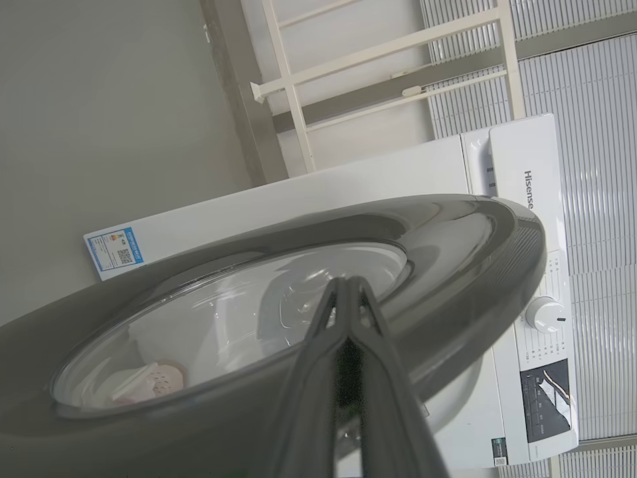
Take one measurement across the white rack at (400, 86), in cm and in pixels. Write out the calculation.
Actual span ≈ 93.4 cm
Opposite edges: (252, 86), (521, 86)
Span in the image = 521 − 252 = 269 px
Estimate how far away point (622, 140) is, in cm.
132.5
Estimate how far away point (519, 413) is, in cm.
59.0
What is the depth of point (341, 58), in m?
1.12
